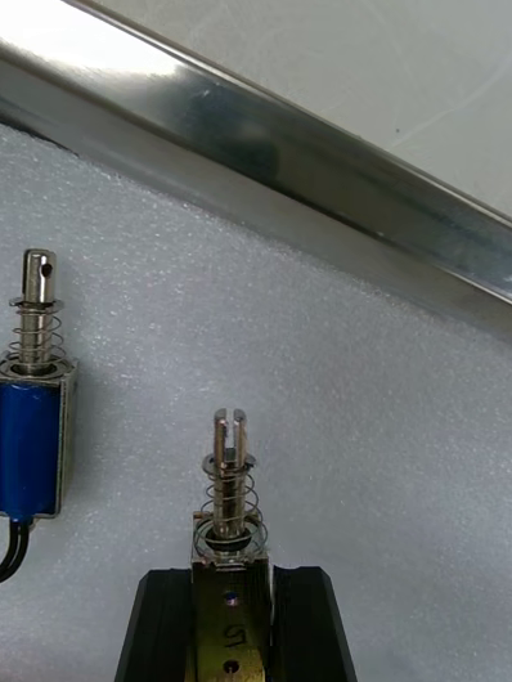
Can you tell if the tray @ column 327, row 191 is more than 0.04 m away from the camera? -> Yes
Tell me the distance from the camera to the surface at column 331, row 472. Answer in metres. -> The camera is 0.119 m from the surface at column 331, row 472.
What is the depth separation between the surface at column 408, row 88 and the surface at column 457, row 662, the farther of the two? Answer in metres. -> Around 0.035 m, I think.
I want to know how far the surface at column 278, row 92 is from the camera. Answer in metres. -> The camera is 0.101 m from the surface at column 278, row 92.
